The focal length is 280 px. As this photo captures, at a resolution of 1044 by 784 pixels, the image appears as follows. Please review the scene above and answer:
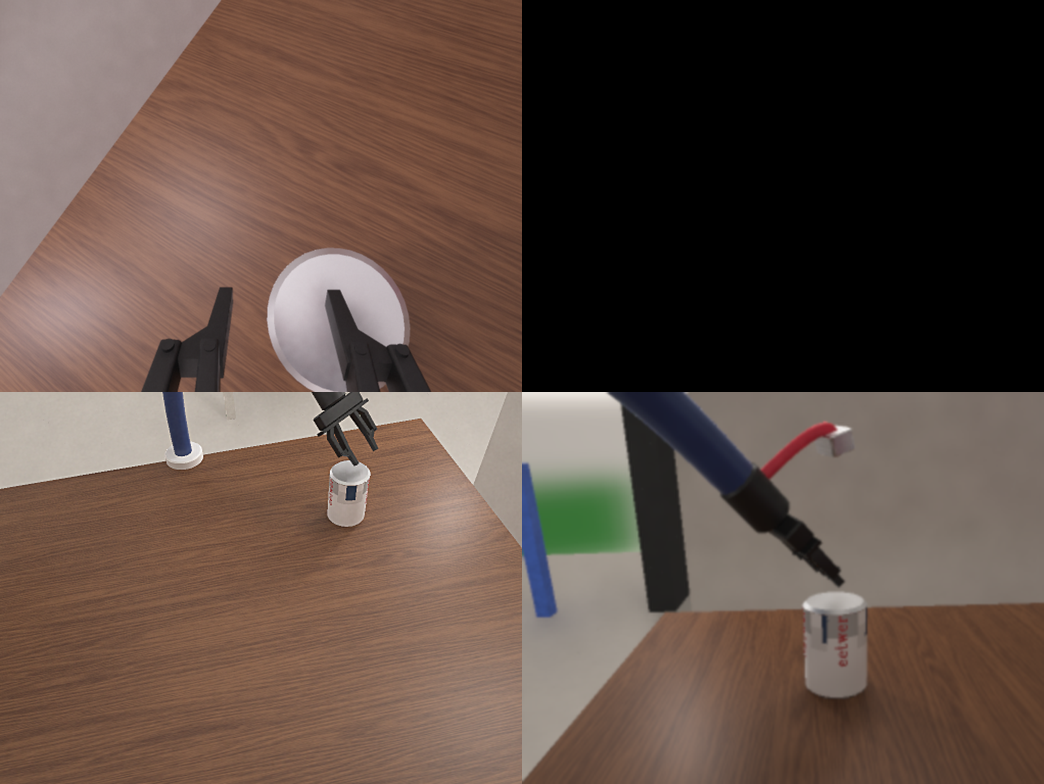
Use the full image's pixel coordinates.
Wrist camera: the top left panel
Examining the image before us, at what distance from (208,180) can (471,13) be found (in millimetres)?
349

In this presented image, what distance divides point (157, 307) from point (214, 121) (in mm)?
202

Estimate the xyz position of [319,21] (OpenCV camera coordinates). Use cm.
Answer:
(7.1, -21.2, 34.5)

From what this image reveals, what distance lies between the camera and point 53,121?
1.585 feet

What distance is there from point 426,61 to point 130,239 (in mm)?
370

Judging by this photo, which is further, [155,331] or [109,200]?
[109,200]

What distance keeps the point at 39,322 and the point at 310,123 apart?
0.341 meters

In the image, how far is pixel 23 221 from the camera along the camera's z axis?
52.0cm

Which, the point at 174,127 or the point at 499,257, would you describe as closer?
the point at 499,257

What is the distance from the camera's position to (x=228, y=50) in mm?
350

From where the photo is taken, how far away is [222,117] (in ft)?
1.059

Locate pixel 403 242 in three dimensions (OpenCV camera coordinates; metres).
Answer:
(0.130, 0.042, 0.258)

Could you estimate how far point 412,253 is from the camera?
0.832 feet

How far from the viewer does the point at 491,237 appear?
24.9cm

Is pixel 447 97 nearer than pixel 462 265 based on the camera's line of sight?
No

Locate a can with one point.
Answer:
(308,319)

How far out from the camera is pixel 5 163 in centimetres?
44.8

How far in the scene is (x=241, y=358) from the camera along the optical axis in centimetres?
24.7
